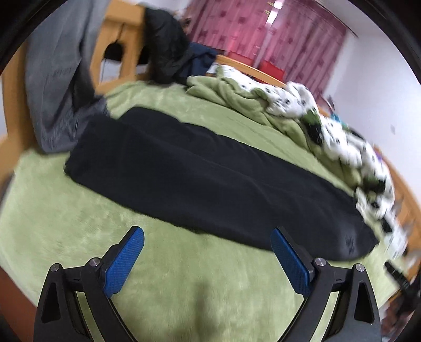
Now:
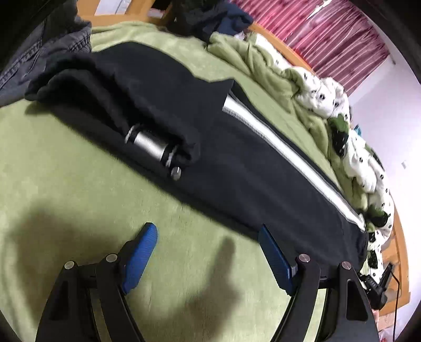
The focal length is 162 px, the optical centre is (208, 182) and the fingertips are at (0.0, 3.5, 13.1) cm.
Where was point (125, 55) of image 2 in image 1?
[136, 117]
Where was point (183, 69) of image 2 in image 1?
[174, 120]
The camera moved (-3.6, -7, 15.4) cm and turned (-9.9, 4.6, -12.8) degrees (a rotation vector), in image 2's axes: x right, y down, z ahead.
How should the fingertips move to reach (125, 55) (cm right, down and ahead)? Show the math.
Same point in image 1: (136, 117)
Lens distortion: too large to triangulate
Depth by eye: about 16.8 cm
Right of the camera: about -12.9 cm
Down from the camera: about -19.7 cm
Offset = (right, down, depth) - fingertips = (-12.9, -19.7, 16.8) - (0.0, 3.5, 13.1) = (-12.9, -23.2, 3.7) cm
Would the fingertips close on that exact spot? no
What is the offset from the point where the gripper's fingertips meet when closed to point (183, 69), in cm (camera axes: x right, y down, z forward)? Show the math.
Same point in image 1: (174, 120)
Lens distortion: too large to triangulate
Depth by eye: about 22.4 cm
Right of the camera: about -4.3 cm
Down from the camera: about -19.4 cm
Offset = (right, down, depth) - fingertips = (-4.3, -19.4, 22.4) - (0.0, 3.5, 13.1) = (-4.3, -22.9, 9.3) cm
Would the fingertips close on that exact spot? no
